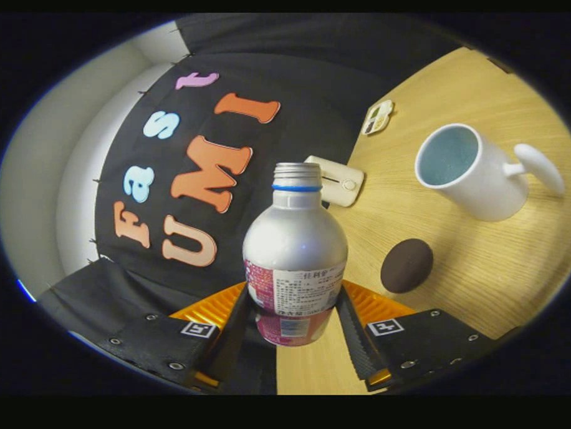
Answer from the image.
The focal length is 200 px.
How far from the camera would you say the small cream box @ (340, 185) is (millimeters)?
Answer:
It's about 494 mm away.
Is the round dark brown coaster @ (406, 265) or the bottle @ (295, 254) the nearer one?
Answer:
I'd say the bottle.
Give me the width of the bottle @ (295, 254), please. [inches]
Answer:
roughly 2.3 in
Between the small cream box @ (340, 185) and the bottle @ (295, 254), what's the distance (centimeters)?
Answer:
Estimated: 42.9 cm.
